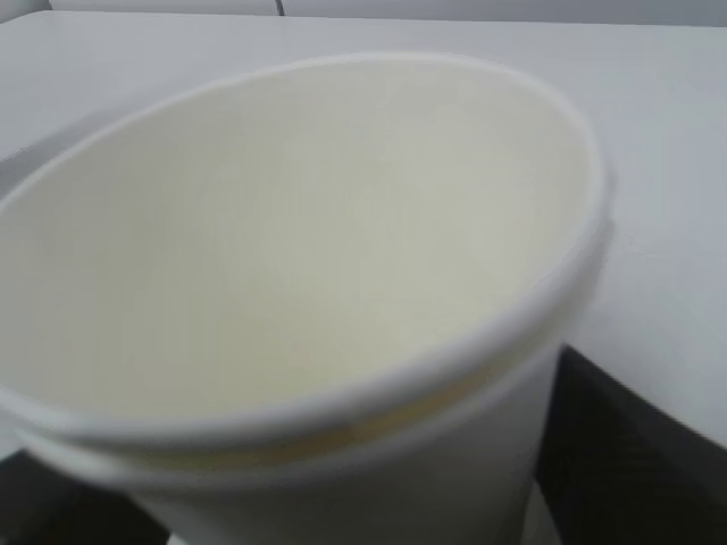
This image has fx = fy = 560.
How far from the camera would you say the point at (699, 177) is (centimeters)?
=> about 19.7 cm
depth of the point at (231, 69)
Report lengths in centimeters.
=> about 38.7 cm
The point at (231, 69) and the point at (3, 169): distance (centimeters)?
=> about 15.3 cm
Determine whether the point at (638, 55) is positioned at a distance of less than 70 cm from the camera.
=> yep
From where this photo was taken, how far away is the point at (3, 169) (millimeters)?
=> about 318 mm
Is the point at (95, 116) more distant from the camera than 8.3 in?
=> yep
